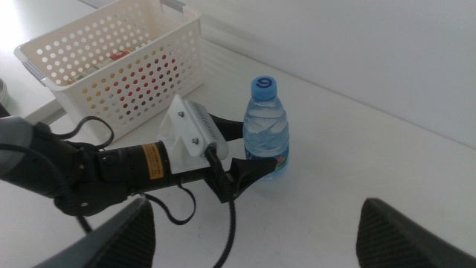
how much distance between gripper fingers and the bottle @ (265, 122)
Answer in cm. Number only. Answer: 30.4
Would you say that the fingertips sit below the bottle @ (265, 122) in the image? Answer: yes
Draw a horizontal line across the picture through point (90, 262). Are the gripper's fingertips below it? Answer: no
